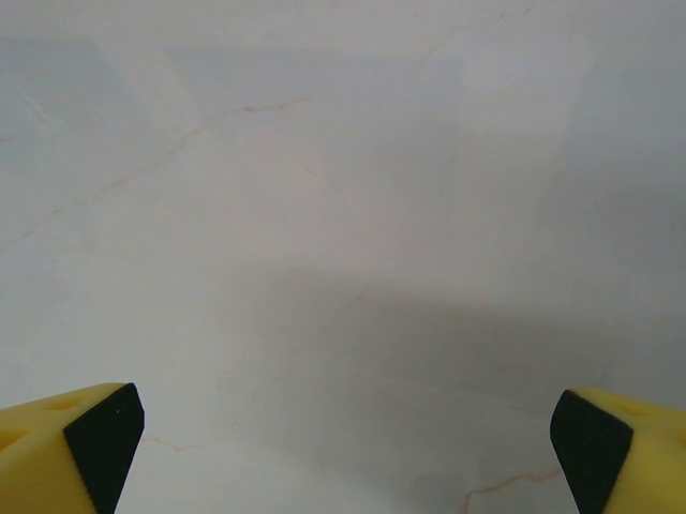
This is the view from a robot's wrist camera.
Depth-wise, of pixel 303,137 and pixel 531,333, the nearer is pixel 531,333.
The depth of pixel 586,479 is 8 cm.
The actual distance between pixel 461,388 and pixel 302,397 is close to 7 cm.
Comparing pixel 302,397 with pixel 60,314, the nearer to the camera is pixel 302,397.
